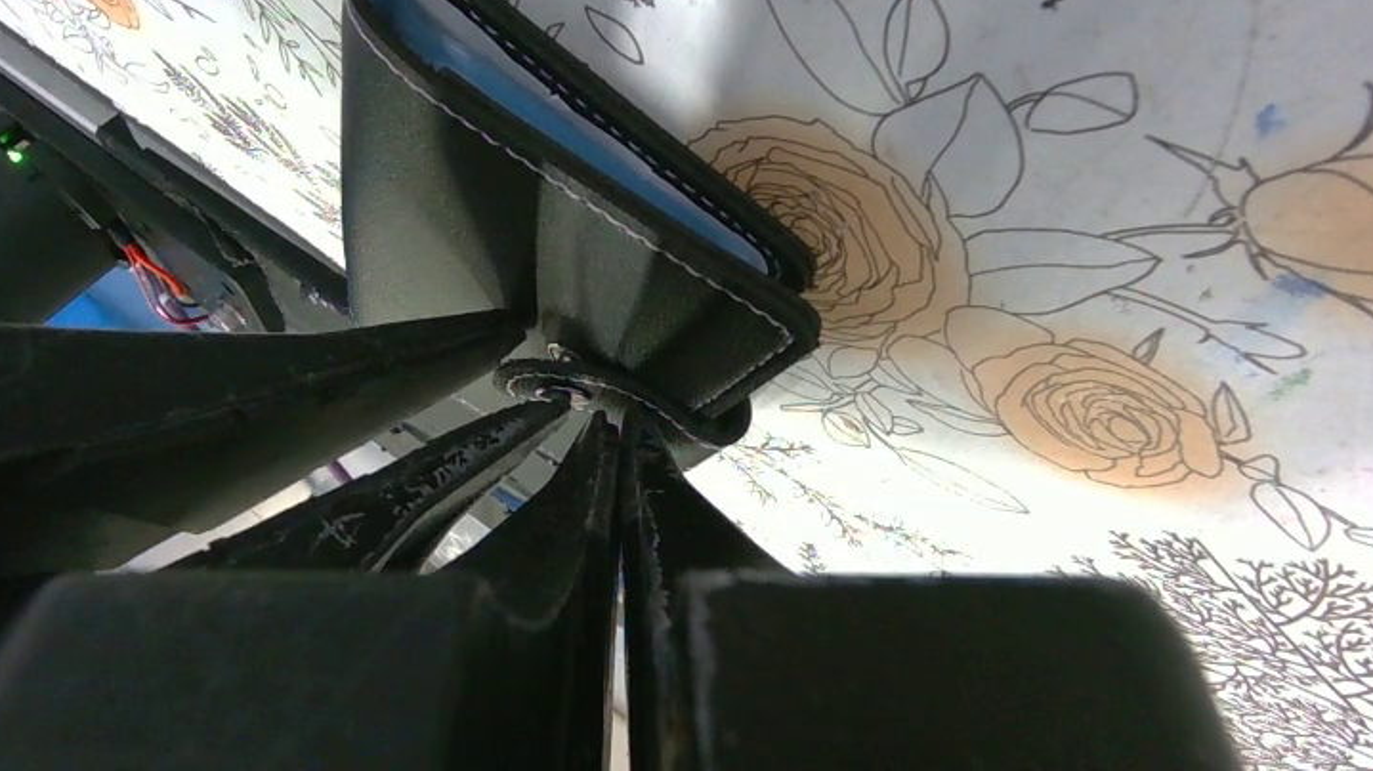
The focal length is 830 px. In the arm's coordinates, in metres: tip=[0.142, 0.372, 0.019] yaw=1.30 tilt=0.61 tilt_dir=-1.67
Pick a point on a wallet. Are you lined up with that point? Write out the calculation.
Wallet: pixel (537, 208)
Where the gripper would land if it went straight down: (668, 364)
Error right in the image ≈ -0.013 m
Error up in the image ≈ 0.048 m
Image right, in the arm's axes = (cos(yaw), sin(yaw)) = (cos(1.30), sin(1.30)) = (0.267, 0.964)
Image up, in the arm's axes = (-sin(yaw), cos(yaw)) = (-0.964, 0.267)
Move = error right × image right + error up × image up = -0.013 × (0.267, 0.964) + 0.048 × (-0.964, 0.267) = (-0.050, 0.000) m
Goal = tip + move = (0.142, 0.372) + (-0.050, 0.000) = (0.092, 0.372) m
Length of the move = √((-0.050)² + 0.000²) = 0.050 m
Lined up (within 0.02 m)? 0.050 ≥ 0.02, so no
